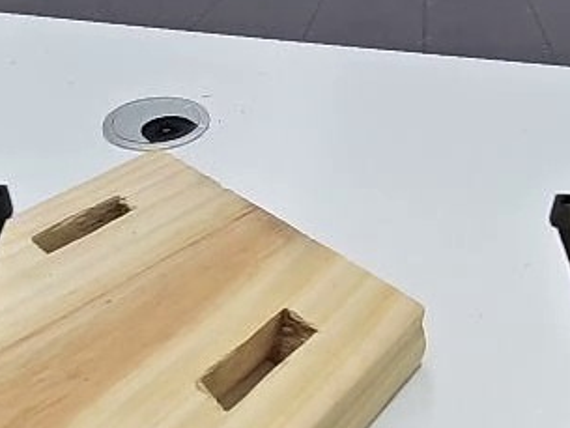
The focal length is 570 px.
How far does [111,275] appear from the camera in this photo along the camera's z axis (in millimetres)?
193

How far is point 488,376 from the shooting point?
0.627 feet

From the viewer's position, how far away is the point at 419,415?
7.09 inches

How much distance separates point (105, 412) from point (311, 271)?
0.08m

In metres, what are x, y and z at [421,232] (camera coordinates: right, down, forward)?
(0.059, 0.008, 0.248)

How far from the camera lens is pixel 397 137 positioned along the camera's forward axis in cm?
31.1

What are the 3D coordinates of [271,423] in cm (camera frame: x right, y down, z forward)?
(-0.3, 5.4, 15.2)

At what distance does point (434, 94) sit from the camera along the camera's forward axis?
35.2 cm

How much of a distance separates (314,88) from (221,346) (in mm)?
224

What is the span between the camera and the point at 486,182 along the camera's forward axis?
0.28m

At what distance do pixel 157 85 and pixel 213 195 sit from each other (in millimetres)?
162

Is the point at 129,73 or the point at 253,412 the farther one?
the point at 129,73

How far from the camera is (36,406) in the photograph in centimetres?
15.4

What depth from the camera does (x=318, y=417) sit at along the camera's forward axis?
0.508 ft

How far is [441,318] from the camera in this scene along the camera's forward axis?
20.9cm

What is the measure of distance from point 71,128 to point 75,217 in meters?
0.12

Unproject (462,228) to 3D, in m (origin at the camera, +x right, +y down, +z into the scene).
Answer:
(0.078, 0.006, 0.250)

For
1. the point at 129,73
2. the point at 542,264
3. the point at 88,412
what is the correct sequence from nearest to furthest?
the point at 88,412 < the point at 542,264 < the point at 129,73

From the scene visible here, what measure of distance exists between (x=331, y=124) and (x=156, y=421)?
0.21 meters

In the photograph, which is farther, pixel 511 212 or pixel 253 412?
pixel 511 212

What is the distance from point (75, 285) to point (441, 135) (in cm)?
21.0

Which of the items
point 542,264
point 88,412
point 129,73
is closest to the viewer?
point 88,412

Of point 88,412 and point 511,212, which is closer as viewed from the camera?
point 88,412
